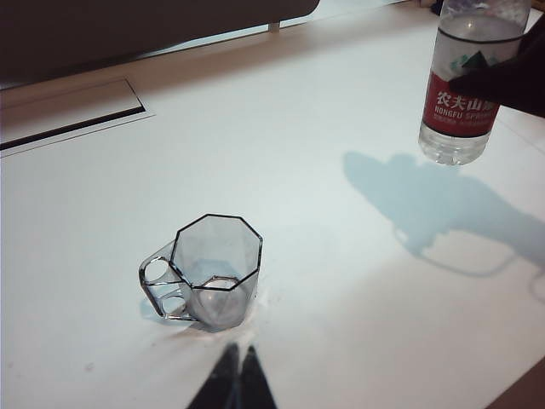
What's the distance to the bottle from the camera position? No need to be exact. about 324 millimetres
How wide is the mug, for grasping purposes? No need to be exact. about 98 millimetres
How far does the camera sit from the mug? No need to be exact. about 422 millimetres
